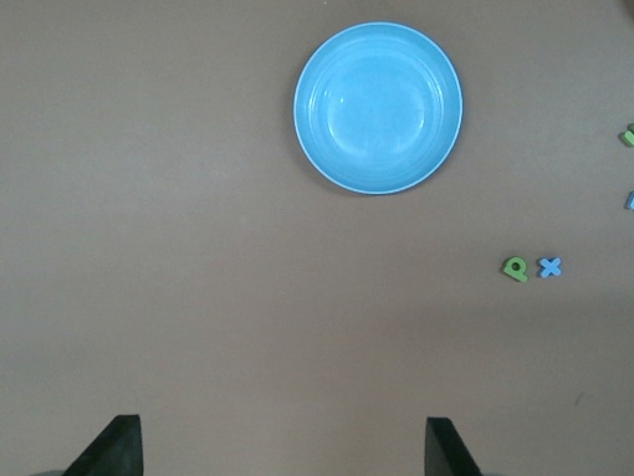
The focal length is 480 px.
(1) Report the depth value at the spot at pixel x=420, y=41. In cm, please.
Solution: 57.4
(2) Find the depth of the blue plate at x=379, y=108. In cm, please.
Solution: 59.9
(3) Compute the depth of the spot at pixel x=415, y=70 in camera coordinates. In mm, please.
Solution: 590
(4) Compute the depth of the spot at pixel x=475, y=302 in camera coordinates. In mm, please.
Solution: 618
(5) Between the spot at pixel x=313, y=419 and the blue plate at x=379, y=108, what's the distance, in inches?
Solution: 16.3
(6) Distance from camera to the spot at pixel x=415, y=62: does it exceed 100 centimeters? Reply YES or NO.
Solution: NO
